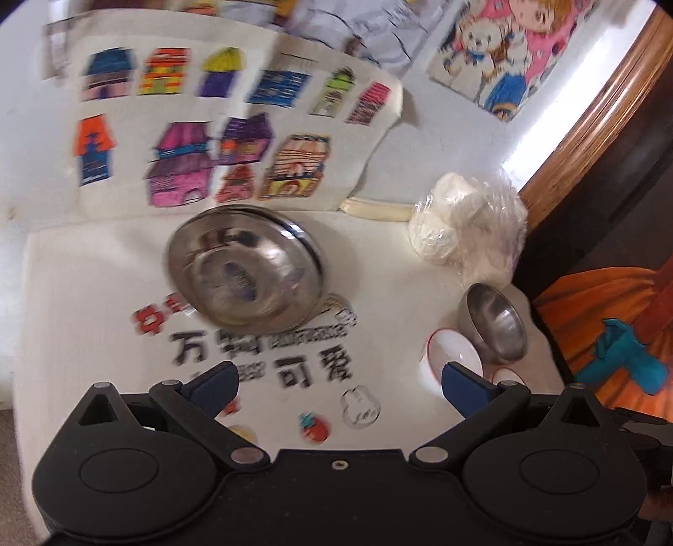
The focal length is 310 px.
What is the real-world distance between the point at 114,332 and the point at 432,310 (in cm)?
39.1

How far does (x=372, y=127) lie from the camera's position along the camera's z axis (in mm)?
366

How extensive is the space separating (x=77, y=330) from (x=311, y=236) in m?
0.277

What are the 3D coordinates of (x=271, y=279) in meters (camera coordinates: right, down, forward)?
(-0.073, -0.011, 0.334)

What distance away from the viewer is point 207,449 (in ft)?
0.196

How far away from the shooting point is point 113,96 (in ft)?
0.606

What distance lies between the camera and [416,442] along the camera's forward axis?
298 millimetres

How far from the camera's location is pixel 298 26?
21.2 cm

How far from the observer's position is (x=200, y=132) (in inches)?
10.61

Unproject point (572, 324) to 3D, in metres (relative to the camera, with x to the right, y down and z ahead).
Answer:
(0.621, 0.094, 0.671)

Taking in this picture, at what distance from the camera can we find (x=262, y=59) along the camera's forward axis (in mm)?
229

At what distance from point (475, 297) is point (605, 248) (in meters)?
0.499

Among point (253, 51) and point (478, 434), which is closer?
point (478, 434)

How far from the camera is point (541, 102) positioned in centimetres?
42.5

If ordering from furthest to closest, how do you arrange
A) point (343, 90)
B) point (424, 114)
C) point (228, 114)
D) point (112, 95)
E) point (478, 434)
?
point (424, 114), point (343, 90), point (228, 114), point (112, 95), point (478, 434)

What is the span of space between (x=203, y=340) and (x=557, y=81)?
69.6 cm

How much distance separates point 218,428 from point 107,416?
43mm

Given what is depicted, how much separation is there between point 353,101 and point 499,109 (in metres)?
0.282

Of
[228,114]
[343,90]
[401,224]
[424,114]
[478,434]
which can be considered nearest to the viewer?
[478,434]

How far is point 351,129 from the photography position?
1.170 feet

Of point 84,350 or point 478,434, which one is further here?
point 84,350

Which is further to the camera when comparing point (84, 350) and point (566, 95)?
point (566, 95)

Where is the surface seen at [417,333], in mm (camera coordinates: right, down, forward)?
(99, 56, 392)
